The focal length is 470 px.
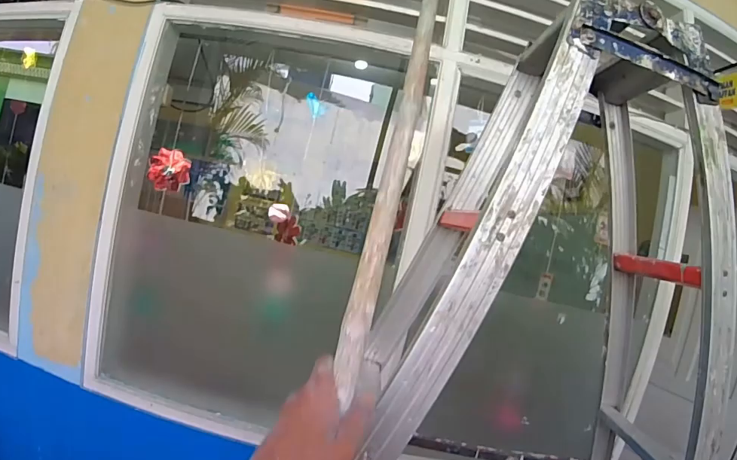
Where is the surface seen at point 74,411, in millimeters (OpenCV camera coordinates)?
(-858, 544, 1091)

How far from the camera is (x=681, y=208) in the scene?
112.8 cm

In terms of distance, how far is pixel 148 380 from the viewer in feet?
3.682

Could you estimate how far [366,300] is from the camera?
0.390 meters

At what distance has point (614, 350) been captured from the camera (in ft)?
2.552

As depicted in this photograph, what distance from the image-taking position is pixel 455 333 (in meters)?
0.460

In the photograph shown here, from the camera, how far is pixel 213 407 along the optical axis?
1.143 metres

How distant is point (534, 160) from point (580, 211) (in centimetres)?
323.1

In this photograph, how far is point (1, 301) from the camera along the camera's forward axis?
1109 mm

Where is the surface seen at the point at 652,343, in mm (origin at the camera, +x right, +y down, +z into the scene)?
(839, 326, 1143)

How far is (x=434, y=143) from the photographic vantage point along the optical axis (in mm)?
1103

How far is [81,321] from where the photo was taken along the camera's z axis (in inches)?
42.89

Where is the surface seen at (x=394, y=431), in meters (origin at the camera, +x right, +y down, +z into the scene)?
(0.031, 0.213, 0.458)
